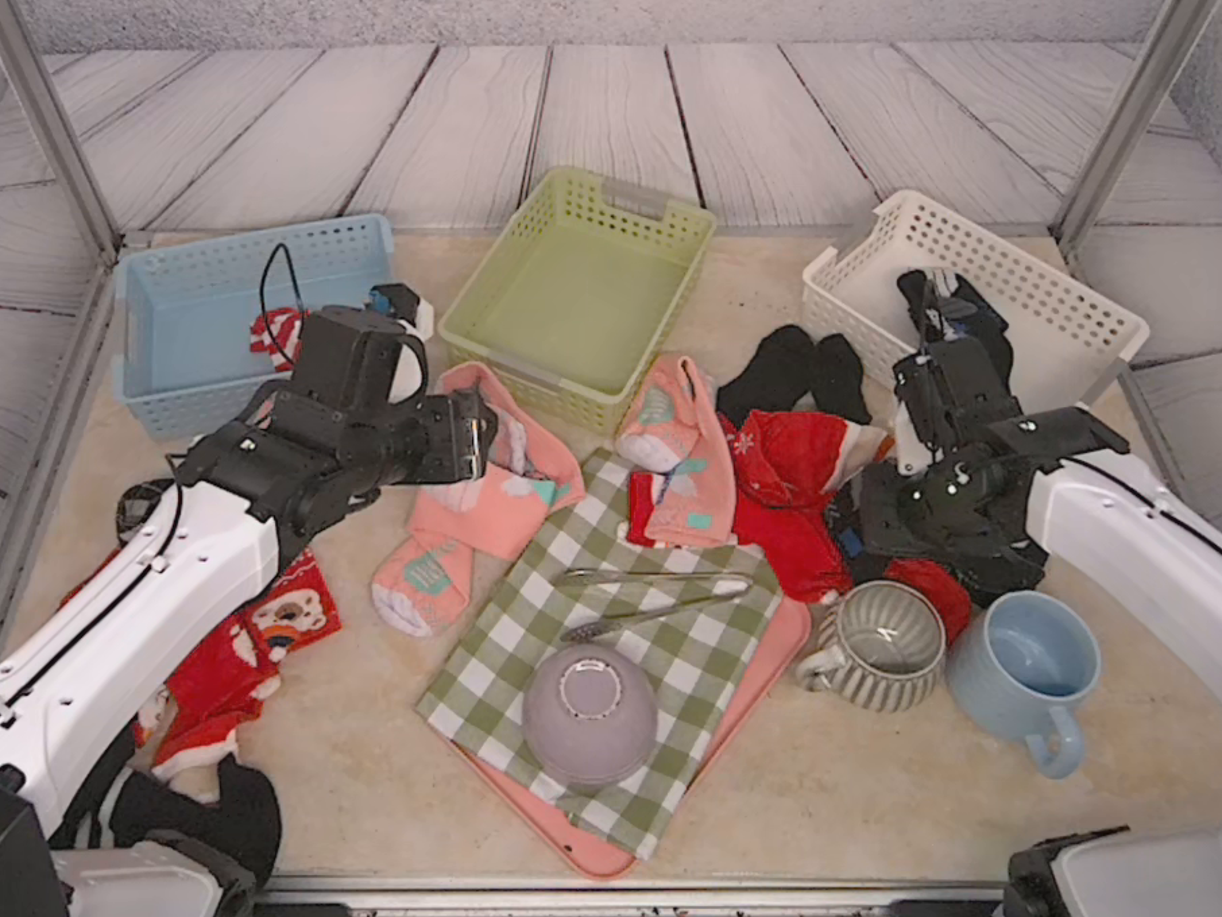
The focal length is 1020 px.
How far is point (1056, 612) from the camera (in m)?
0.84
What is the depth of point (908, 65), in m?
1.10
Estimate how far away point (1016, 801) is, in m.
0.82
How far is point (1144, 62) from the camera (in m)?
1.08
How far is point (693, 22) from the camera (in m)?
1.06
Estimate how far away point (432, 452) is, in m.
0.73
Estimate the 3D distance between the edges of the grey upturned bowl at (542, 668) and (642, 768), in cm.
11.0
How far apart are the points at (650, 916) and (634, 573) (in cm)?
27.4
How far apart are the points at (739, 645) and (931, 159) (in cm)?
63.1
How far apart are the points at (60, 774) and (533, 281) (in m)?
0.82
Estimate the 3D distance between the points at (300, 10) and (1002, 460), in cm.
78.9
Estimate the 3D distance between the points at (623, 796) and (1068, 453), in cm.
44.3
